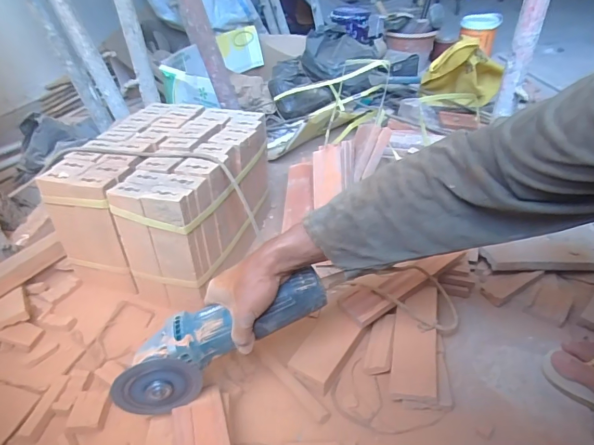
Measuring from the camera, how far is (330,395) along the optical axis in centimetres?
58.1

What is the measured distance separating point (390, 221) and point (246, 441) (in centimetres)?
36.2

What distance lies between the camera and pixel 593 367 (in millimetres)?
556

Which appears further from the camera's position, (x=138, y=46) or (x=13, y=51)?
(x=13, y=51)

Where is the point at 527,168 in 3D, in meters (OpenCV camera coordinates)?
(0.181, -0.043, 0.317)

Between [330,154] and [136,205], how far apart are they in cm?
39.2

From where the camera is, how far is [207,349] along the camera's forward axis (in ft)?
1.58

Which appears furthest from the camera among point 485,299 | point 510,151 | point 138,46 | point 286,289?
point 138,46

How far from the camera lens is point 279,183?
1.07m

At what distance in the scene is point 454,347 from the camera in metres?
0.64

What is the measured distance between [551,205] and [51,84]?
1.49 m

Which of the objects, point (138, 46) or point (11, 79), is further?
point (11, 79)

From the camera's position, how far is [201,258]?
0.66 meters

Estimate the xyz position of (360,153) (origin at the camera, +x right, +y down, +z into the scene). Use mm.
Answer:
(132, -143, 833)

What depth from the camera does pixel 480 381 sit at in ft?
1.93

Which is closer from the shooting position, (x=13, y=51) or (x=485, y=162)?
(x=485, y=162)

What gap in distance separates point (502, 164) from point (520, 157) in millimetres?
16

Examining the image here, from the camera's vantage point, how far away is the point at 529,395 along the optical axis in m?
0.56

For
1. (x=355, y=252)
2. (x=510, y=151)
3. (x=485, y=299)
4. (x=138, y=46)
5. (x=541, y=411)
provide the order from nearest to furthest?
(x=510, y=151), (x=355, y=252), (x=541, y=411), (x=485, y=299), (x=138, y=46)

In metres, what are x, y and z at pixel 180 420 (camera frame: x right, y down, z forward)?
(-0.141, 0.239, 0.486)

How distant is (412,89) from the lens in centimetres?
140.1

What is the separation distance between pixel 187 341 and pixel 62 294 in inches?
16.08

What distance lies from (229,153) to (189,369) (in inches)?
15.00
